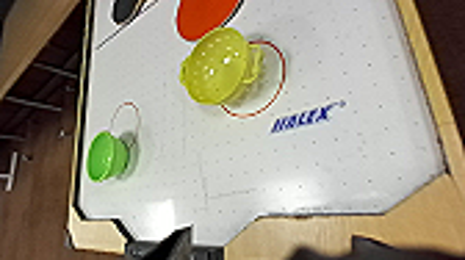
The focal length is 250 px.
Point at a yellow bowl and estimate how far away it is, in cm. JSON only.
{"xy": [217, 65], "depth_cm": 41.6}
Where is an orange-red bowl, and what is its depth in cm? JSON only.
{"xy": [206, 15], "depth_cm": 47.2}
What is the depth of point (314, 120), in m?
0.31
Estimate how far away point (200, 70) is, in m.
0.42
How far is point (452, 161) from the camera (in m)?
0.21
